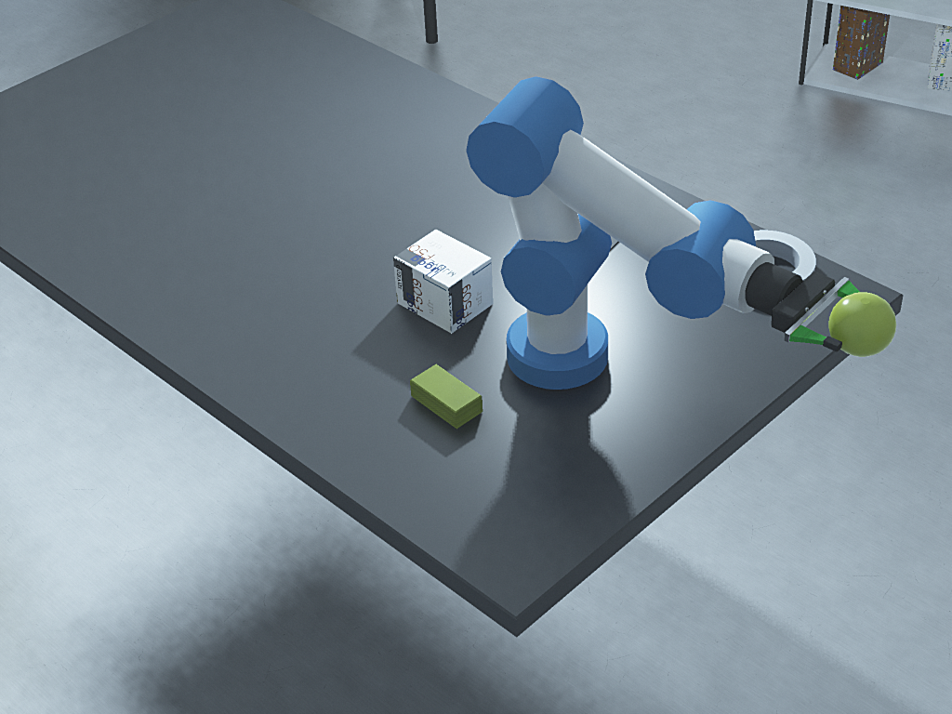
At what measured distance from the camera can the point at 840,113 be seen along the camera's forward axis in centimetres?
328.2

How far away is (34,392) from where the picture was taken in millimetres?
2703

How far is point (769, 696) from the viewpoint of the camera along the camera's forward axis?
215.5cm

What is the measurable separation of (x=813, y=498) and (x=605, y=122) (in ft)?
3.755

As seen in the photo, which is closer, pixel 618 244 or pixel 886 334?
pixel 886 334

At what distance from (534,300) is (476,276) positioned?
152 mm

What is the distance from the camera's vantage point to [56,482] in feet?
8.304

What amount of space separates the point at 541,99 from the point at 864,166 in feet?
5.582

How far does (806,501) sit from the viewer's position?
7.987ft

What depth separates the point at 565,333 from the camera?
1.720 meters

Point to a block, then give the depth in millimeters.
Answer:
(446, 396), 1706 millimeters

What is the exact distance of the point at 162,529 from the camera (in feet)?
8.014

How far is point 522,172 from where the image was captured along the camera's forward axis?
1.579m

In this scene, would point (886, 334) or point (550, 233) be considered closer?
point (886, 334)

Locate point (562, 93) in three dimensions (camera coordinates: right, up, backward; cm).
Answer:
(8.9, 27.1, -160.6)

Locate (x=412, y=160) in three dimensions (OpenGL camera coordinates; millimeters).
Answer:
(-86, 266, -2111)

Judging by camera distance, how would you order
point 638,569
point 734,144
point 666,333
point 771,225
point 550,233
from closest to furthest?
point 550,233 < point 666,333 < point 638,569 < point 771,225 < point 734,144

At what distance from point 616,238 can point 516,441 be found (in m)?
0.244
